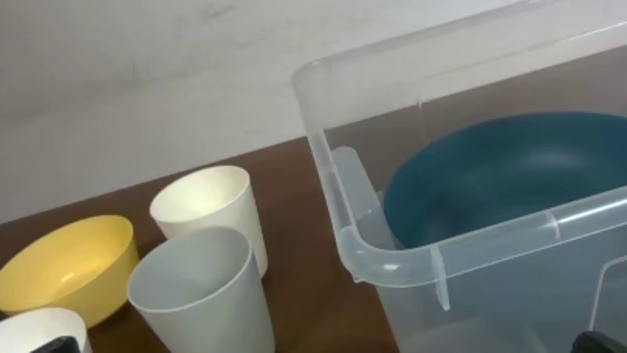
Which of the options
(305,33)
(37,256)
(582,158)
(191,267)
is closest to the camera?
(191,267)

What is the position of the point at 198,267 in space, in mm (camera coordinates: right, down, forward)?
(-75, 59, 331)

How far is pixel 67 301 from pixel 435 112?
0.328 meters

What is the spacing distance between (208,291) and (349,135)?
0.556ft

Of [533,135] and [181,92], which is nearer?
[533,135]

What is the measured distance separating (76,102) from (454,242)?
0.542 m

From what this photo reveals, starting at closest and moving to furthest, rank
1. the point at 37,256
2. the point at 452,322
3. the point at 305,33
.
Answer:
the point at 452,322
the point at 37,256
the point at 305,33

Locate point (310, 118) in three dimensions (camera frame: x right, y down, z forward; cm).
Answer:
(-0.1, -3.4, 29.9)

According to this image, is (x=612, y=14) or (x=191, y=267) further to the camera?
(x=612, y=14)

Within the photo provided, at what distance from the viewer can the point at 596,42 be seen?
411mm

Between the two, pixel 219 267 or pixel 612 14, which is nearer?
pixel 219 267

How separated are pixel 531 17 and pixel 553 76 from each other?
0.188ft

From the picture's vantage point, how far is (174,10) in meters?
0.556

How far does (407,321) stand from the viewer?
19.7 cm

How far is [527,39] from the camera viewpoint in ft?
1.325

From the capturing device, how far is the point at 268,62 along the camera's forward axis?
0.589 m

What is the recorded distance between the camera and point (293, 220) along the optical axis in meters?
0.470

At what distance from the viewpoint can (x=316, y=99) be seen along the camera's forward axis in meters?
0.395

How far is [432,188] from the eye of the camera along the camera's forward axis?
37.7cm

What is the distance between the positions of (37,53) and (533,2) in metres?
0.510

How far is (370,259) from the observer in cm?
17.8

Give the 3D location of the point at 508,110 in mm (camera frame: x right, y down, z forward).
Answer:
(170, -57, 432)

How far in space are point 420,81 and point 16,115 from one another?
0.471m
